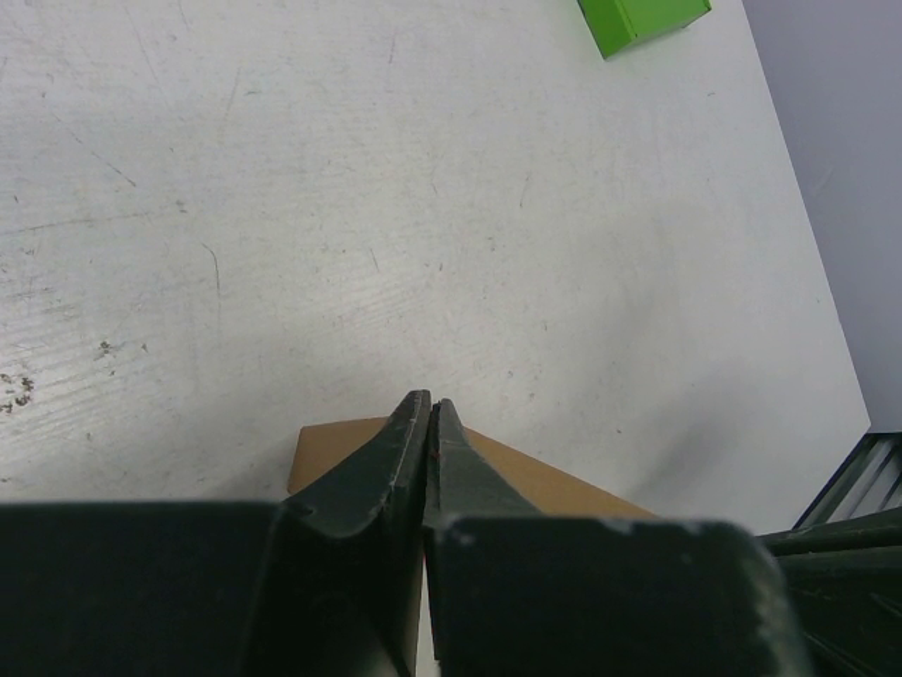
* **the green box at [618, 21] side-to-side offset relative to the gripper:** right by 4.4in
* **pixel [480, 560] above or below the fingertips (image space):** below
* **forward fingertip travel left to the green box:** 12.2in
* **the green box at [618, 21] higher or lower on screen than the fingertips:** higher
